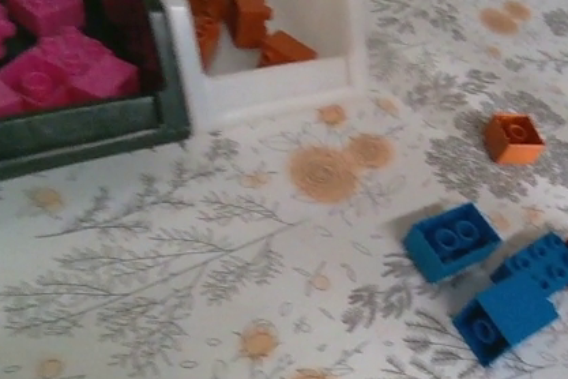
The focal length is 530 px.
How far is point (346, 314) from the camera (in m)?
0.28
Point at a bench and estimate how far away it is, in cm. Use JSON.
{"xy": [123, 293], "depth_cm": 25.6}
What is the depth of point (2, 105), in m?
0.26
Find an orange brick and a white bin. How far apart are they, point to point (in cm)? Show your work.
Orange brick: pixel (512, 138), depth ≈ 37.5 cm
White bin: pixel (286, 89), depth ≈ 31.7 cm
Gap across the image ≈ 15.3 cm
Depth gap = 37.5 - 31.7 = 5.8 cm
Total distance = √(gap across the image² + depth gap²) = √(15.3² + 5.8²) = 16.4 cm
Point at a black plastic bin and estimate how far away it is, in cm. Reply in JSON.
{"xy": [53, 141], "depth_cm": 25.4}
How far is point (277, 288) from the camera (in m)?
0.28
